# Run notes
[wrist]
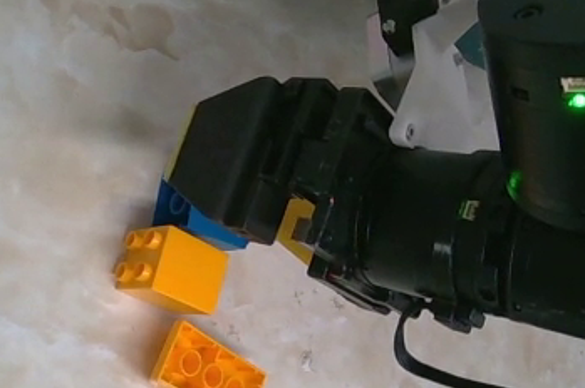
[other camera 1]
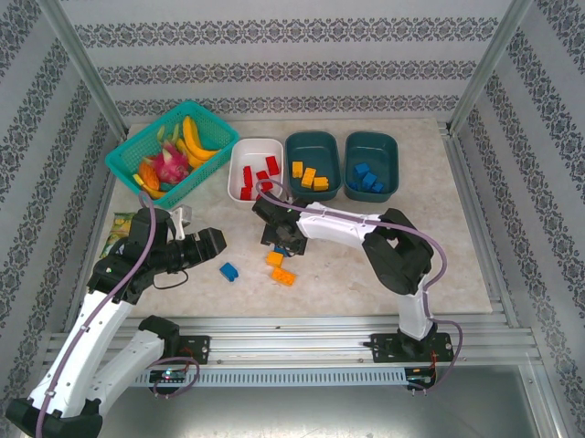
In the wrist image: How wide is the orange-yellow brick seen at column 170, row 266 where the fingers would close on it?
35 mm.
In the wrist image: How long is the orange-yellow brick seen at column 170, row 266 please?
51 mm.
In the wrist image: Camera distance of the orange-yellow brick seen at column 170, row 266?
303 mm.
